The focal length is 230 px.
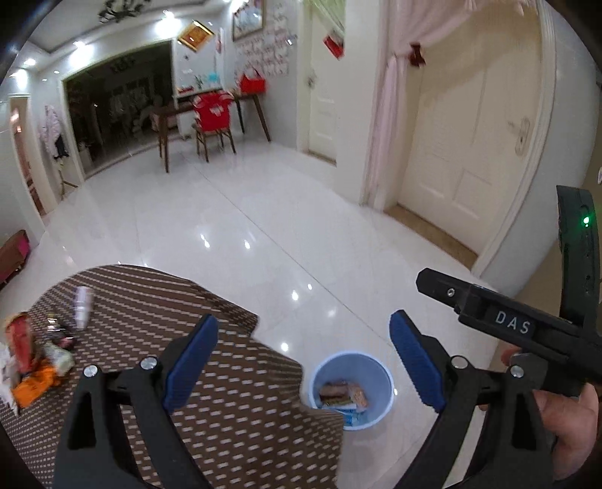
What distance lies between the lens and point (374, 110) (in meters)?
1.183

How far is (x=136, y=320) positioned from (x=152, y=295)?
1.49 inches

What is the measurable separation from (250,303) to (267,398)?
2.998 ft

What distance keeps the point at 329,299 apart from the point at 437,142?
1223 millimetres

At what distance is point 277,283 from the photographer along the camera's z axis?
113.8 cm

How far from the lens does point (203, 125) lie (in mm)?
2067

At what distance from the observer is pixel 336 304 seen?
1052 millimetres

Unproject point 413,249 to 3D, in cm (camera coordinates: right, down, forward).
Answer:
(68.6, -1.3, 134.7)

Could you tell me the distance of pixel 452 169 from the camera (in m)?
1.234

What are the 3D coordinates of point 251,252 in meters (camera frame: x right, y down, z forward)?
(-0.299, 0.005, 1.292)

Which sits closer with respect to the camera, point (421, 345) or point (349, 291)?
point (421, 345)

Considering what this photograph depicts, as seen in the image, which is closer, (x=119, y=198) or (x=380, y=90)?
(x=380, y=90)

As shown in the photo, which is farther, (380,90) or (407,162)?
(407,162)

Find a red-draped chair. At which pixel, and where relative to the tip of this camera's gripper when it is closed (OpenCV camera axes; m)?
(212, 116), offset (-0.985, -1.489, 1.917)

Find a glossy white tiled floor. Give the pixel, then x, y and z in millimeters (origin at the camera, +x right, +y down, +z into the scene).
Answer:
[240,210], at (-452, -299, 1607)

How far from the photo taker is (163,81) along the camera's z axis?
2892 mm

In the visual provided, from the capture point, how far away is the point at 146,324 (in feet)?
0.658

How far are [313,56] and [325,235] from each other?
1.930 metres

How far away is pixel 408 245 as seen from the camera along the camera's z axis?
4.520ft
